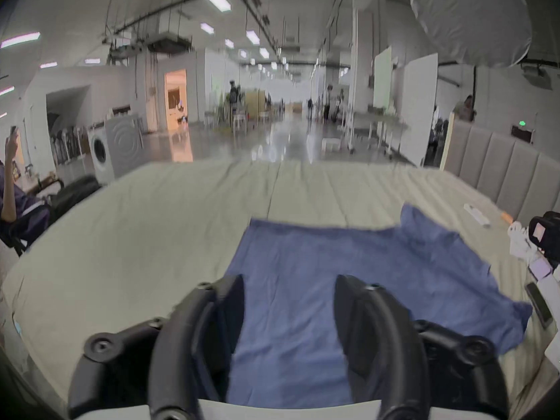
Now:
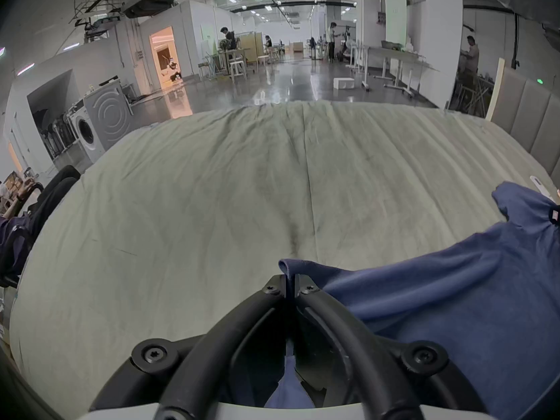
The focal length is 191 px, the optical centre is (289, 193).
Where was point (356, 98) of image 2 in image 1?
[339, 158]
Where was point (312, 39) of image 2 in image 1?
[310, 100]
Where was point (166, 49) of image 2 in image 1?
[177, 90]
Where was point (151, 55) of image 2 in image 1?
[163, 94]
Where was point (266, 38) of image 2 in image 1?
[268, 96]
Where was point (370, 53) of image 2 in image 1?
[356, 117]
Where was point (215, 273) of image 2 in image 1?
[214, 237]
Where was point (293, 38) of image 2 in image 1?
[294, 97]
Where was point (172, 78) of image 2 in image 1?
[178, 120]
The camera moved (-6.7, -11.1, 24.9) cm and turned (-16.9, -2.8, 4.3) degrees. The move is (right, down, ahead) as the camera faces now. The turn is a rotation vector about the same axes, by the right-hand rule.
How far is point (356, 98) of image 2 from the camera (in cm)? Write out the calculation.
Same point in image 1: (339, 158)
Lens distortion: too large to triangulate
Depth ≈ 227.1 cm
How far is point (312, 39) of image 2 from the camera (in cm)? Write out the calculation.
Same point in image 1: (310, 100)
Lens distortion: too large to triangulate
Depth ≈ 514.1 cm
